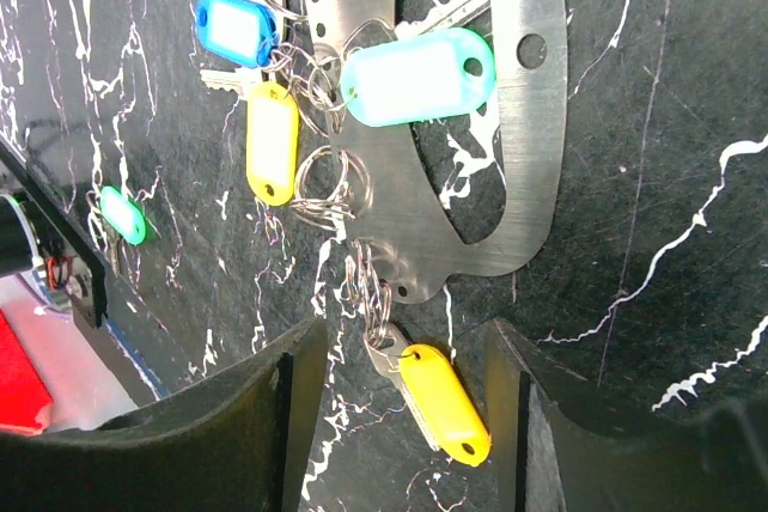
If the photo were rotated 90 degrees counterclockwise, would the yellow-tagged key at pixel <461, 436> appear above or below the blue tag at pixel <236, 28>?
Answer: Above.
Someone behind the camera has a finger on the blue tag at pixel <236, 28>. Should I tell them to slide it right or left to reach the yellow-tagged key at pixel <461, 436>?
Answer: Right.
